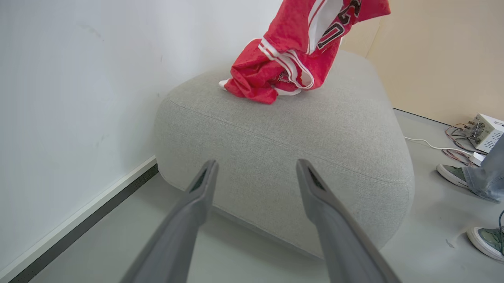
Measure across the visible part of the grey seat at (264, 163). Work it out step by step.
Actual span ≈ 56.1 cm
Edge pixels: (164, 179), (405, 142)
Apparent span = √((405 − 164)² + (179 − 142)²) = 244 px
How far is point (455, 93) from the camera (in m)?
1.237
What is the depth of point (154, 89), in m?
0.526
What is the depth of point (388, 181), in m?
0.318
